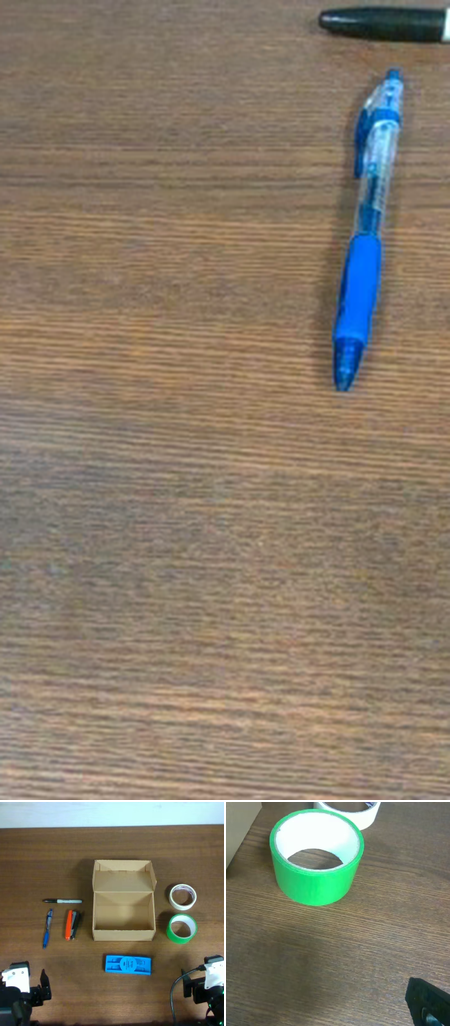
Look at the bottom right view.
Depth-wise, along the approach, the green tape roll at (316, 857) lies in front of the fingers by 0.180 meters.
